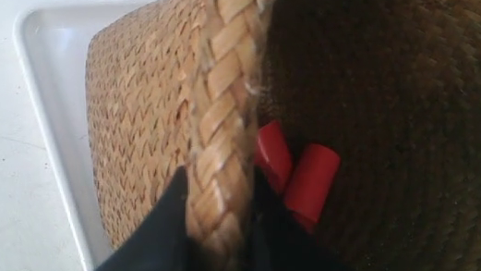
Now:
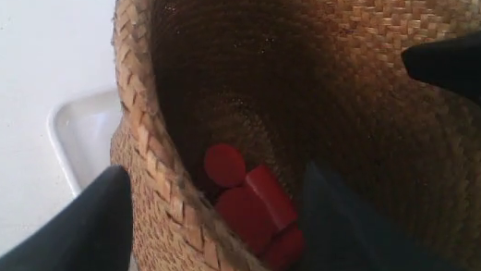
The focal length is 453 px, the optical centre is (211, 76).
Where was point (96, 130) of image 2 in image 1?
[67, 45]
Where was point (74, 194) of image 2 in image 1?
[34, 108]
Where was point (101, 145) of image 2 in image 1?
[70, 62]
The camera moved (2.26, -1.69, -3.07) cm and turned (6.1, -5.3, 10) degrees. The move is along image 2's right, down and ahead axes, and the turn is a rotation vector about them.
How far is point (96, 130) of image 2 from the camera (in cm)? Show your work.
Same point in image 1: (67, 45)
Lens distortion: small
Corrected for the turn = (67, 45) rotated by (-6.1, 5.3, -10) degrees = (113, 115)
Parallax in x = 113 - 96 = 17 px
Pixels from centre = 113 - 211 = -98 px
Depth = (focal length * move right - pixels from centre * move ahead) / parallax = (453 * 2.26 - (-98) * (-3.07)) / 17 = (1023.78 - 300.86) / 17 = 722.92 / 17 = 42.5 cm
